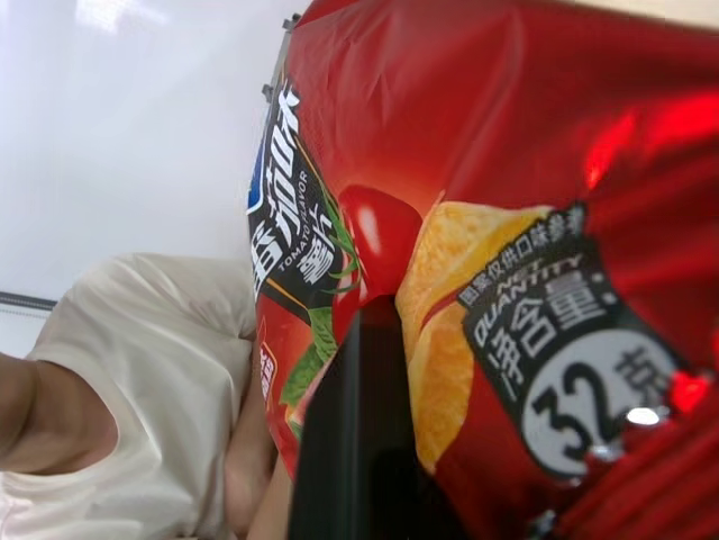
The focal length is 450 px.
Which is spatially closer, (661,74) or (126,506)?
(661,74)

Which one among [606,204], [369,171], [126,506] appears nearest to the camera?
[606,204]

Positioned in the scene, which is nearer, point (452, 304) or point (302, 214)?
point (452, 304)

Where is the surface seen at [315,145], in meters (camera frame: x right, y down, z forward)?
(-0.012, -0.034, 0.120)

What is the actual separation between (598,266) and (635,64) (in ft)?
0.151

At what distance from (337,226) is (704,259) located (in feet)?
0.246

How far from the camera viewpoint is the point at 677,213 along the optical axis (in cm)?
6.4

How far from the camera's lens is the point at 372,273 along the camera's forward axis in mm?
100

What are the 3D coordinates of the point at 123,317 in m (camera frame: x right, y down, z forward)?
(-0.320, 0.062, 0.595)

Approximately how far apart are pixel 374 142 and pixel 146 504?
1.911 ft

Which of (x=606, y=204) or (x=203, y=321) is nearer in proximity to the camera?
(x=606, y=204)

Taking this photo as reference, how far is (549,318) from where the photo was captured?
6.5cm

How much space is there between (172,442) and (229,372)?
0.114 meters

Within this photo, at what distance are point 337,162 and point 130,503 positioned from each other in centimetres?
56.9

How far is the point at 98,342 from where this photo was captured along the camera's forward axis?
56.9 cm

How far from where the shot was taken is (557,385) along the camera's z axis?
0.203ft

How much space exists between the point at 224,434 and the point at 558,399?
0.600m

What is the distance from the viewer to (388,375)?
0.219 feet

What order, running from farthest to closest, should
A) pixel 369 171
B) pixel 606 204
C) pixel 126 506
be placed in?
1. pixel 126 506
2. pixel 369 171
3. pixel 606 204

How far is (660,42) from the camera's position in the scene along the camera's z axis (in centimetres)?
8.3

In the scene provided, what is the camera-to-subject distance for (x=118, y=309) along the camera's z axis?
597mm

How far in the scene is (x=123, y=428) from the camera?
1.725 feet

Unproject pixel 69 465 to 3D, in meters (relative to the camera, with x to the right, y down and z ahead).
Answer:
(-0.347, 0.231, 0.521)
